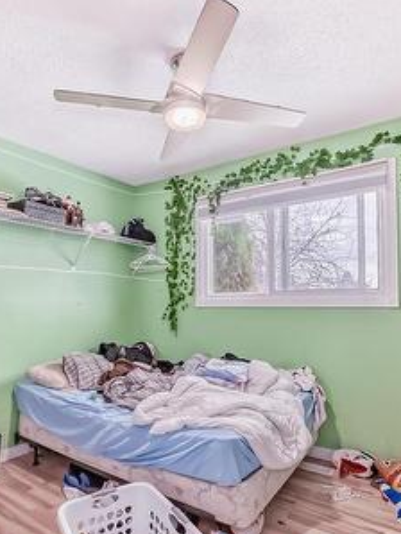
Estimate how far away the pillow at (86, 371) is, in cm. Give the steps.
Edge pixels: (61, 364), (112, 365)
Physical span ≈ 38.7 cm
Apparent span = √((112 - 61)² + (365 - 364)²) = 51 px
Focal length ≈ 390 px
Distance from the camera = focal length × physical span / apparent span = 390 × 38.7 / 51 = 295.9 cm
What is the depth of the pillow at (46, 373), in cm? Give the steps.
Edge pixels: (26, 375), (65, 375)
Physical span ≈ 29.2 cm
Apparent span = 65 - 26 = 39 px
Distance from the camera = focal length × physical span / apparent span = 390 × 29.2 / 39 = 292.0 cm
